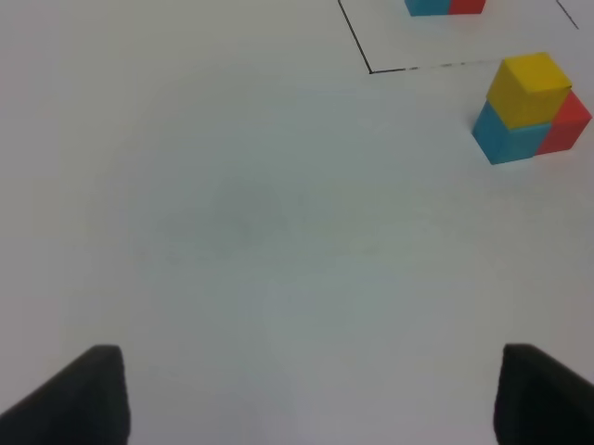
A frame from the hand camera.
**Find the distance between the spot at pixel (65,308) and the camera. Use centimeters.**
35.2

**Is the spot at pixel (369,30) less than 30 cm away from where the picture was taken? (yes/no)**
No.

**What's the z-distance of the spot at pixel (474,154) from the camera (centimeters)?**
46.9

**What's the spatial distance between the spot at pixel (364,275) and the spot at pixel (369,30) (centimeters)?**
27.5

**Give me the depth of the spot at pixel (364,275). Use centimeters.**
39.0

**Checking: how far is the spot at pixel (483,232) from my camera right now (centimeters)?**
42.4

